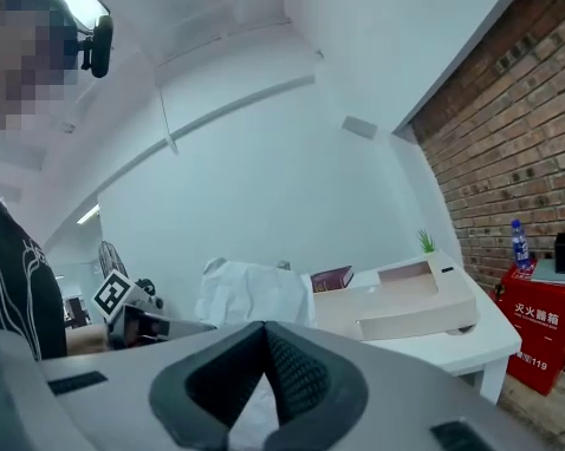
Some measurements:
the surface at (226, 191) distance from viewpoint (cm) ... 114
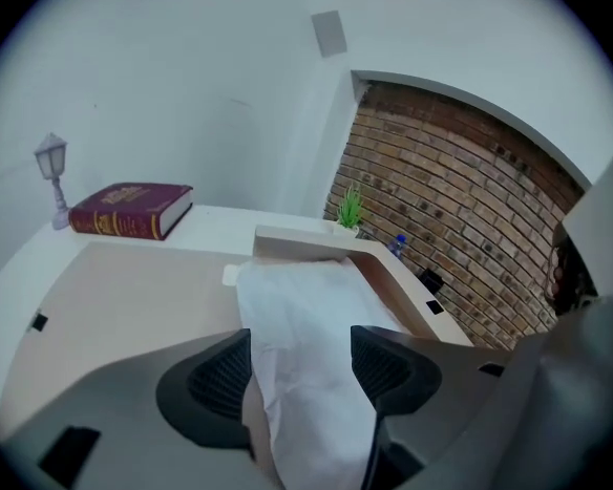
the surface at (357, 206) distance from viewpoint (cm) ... 32
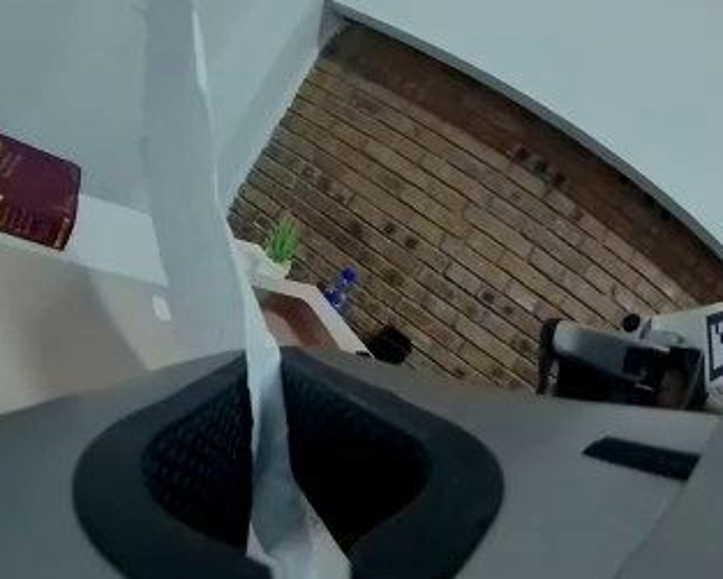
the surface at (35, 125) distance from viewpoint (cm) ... 42
